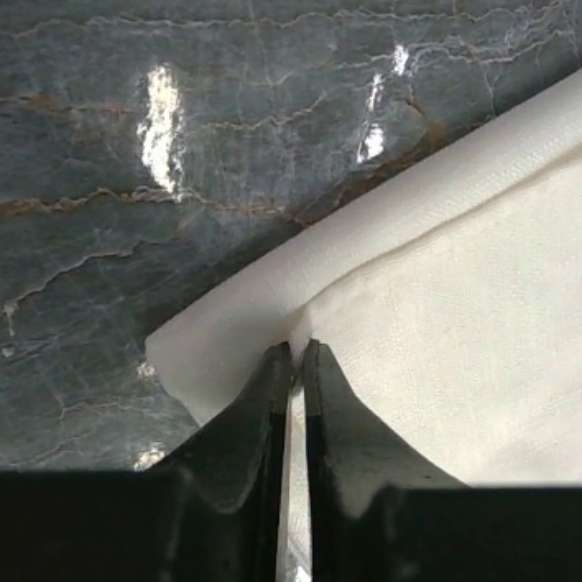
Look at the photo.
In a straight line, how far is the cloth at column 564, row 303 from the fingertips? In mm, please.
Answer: 93 millimetres
